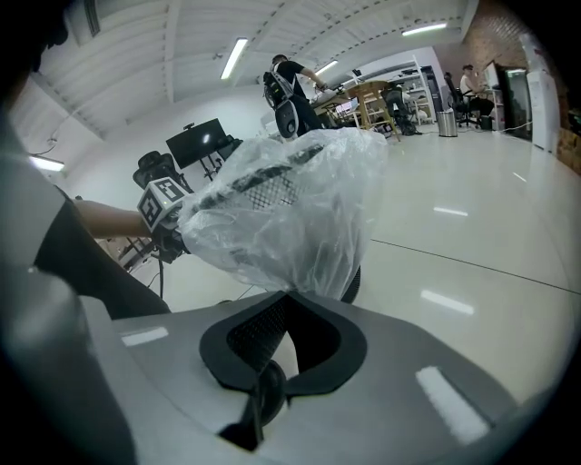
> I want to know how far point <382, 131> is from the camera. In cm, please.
168.9
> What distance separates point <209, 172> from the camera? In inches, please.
103.9
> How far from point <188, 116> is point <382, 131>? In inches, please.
163.1
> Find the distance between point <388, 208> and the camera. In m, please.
0.409
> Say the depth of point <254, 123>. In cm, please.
328.4
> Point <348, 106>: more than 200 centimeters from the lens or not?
yes
